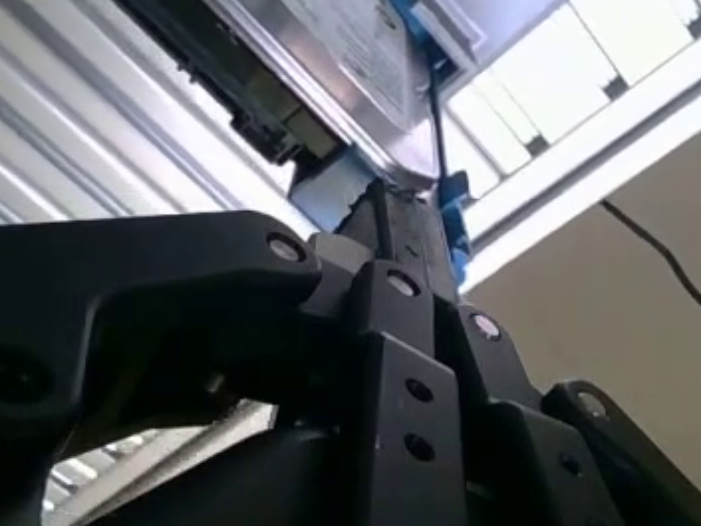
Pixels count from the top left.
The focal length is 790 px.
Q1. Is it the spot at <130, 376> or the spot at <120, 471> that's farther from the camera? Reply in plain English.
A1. The spot at <120, 471> is farther.

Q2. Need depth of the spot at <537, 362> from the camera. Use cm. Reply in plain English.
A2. Approximately 140.6 cm.

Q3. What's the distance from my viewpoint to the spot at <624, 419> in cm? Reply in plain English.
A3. It's about 11.5 cm away.

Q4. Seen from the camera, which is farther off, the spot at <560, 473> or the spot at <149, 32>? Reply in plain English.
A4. The spot at <149, 32> sits farther back.

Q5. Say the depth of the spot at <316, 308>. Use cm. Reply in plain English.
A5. I'd say 11.2 cm.

